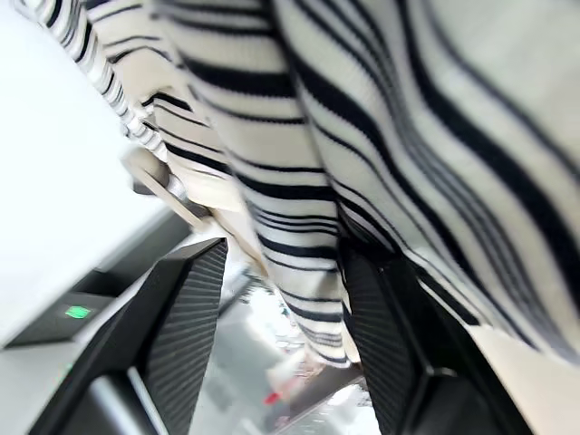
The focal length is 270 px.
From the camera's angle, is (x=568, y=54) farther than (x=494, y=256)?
No

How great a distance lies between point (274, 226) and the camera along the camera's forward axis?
0.295ft

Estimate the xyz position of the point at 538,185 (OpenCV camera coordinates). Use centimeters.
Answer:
(4.4, -0.8, 4.9)

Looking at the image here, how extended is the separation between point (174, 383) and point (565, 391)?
0.378 feet

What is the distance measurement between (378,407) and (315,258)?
0.149ft

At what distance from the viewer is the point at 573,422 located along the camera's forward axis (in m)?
0.09

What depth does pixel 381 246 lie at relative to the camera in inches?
3.17

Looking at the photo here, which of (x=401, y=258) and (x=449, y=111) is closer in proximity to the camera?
(x=449, y=111)

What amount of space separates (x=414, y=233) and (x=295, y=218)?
3.5 cm

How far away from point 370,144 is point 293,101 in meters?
0.02

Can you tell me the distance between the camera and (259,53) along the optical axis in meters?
0.06

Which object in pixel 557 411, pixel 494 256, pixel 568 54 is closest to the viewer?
pixel 568 54

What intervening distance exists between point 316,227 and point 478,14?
5.9 centimetres

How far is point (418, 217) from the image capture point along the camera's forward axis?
0.213 feet

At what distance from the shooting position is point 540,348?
0.07 metres

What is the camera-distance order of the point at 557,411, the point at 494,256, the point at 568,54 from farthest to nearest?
the point at 557,411
the point at 494,256
the point at 568,54

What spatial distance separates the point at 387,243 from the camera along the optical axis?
78 millimetres

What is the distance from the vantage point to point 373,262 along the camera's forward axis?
7.4 cm

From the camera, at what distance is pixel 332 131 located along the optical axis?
0.06 metres

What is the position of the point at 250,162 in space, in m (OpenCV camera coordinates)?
(-0.012, -0.020, 0.078)

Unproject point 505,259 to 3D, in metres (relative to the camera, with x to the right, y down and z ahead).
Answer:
(0.048, 0.006, 0.061)

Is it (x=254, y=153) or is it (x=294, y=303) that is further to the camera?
(x=294, y=303)
